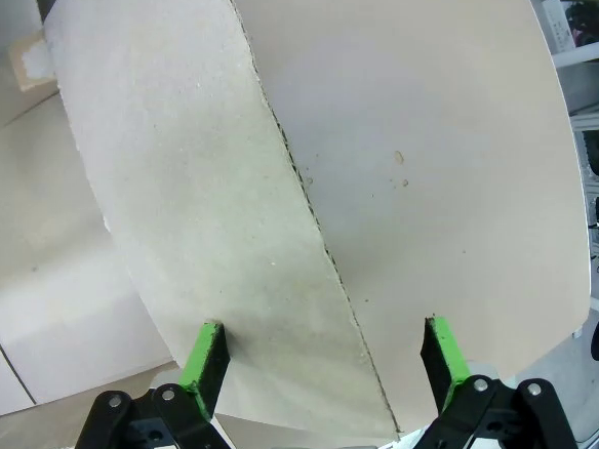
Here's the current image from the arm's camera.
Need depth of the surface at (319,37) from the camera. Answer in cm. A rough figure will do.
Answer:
I'd estimate 27 cm.
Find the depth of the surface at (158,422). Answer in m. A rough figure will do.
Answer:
Maybe 0.09 m.
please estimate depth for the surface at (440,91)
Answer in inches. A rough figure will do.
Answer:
I'd say 11 in.
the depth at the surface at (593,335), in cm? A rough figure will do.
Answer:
147 cm, roughly.
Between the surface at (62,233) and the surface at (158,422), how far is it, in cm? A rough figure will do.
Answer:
Close to 24 cm.
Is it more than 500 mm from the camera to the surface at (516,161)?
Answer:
No
